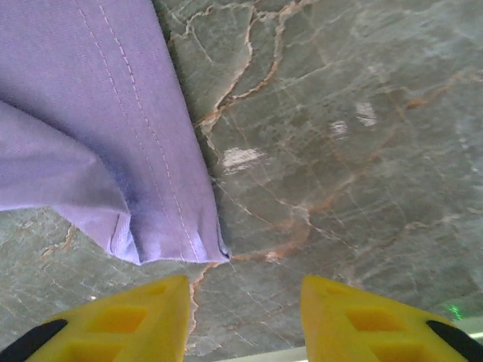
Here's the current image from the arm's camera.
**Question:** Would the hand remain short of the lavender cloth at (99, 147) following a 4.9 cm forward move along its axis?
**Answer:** No.

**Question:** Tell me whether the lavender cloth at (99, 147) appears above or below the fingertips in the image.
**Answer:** Above.

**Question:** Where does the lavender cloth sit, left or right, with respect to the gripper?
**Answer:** Left.

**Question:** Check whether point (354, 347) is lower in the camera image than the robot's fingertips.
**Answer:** Yes.

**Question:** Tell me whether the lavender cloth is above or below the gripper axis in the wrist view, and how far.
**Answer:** Up 3.7 cm.

